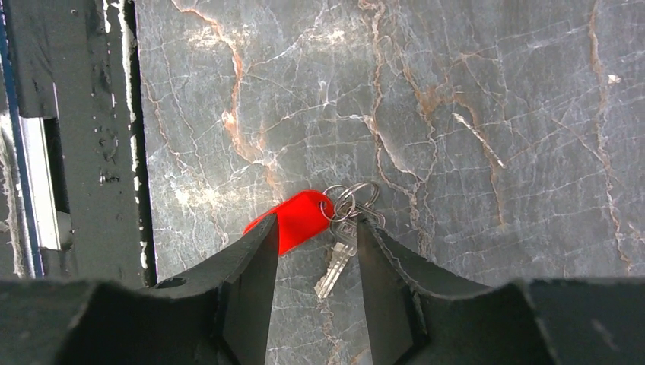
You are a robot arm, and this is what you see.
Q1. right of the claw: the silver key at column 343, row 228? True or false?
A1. true

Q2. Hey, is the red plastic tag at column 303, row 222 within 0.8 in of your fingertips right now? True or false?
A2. true

